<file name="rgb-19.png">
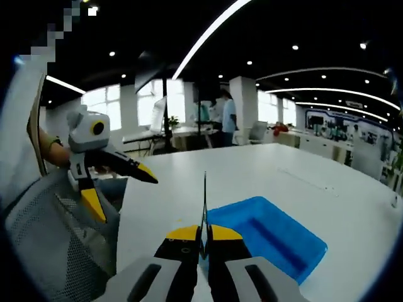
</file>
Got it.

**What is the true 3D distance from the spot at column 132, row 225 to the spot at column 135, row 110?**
About 4260 millimeters

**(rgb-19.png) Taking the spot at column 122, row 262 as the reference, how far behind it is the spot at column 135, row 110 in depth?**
About 3435 millimeters

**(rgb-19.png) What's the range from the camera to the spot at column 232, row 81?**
About 3728 millimeters

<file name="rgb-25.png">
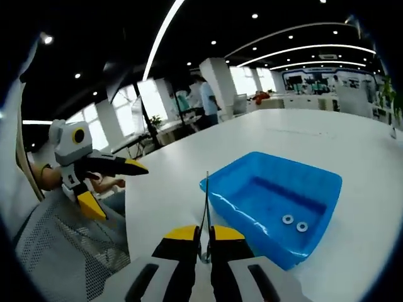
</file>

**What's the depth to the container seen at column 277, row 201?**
About 172 millimeters

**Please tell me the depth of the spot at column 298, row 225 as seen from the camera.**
About 118 millimeters

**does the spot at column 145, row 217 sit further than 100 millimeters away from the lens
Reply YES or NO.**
YES

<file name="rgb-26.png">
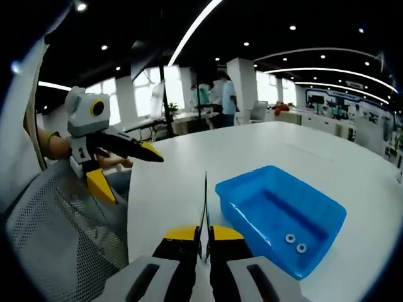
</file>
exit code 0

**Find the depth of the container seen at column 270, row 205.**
About 199 millimeters

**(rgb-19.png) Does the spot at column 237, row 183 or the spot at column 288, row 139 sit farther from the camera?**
The spot at column 288, row 139

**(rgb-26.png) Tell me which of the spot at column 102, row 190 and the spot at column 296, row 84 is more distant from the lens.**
The spot at column 296, row 84

